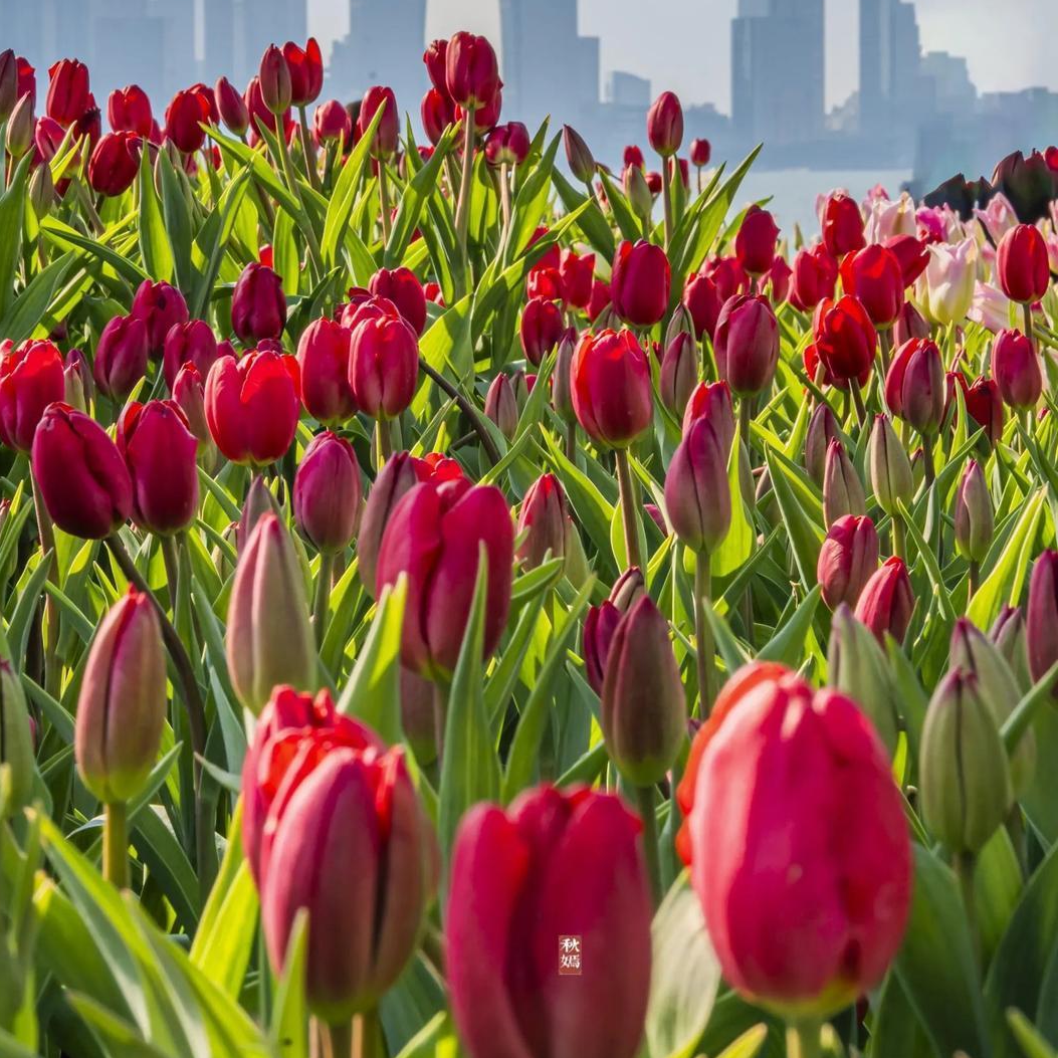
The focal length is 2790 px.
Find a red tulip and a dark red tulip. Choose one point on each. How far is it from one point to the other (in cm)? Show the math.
Red tulip: at (814, 839), depth ≈ 56.0 cm
Dark red tulip: at (550, 947), depth ≈ 54.0 cm
Gap in the image plane ≈ 5.7 cm
Depth gap = 56.0 - 54.0 = 2.0 cm
Straight-line distance = √(gap in the image plane² + depth gap²) = √(5.7² + 2.0²) = 6.0 cm
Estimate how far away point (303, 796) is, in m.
0.575
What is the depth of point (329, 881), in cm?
57.4
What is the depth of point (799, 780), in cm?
55.8
